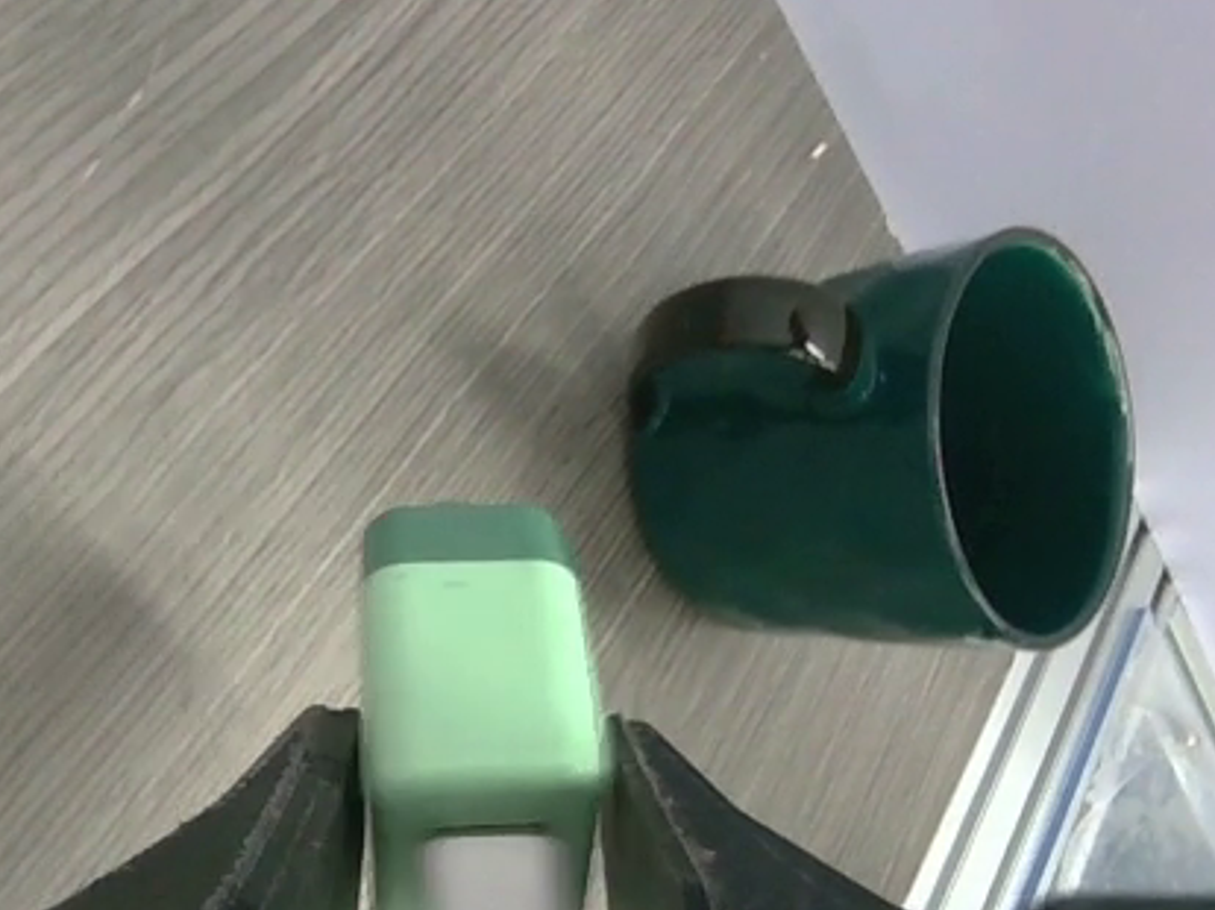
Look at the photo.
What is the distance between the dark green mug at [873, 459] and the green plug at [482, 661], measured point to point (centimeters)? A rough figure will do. 12
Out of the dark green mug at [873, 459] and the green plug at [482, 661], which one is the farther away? dark green mug
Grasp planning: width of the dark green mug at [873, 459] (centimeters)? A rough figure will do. 8
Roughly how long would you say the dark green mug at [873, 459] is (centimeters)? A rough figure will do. 12
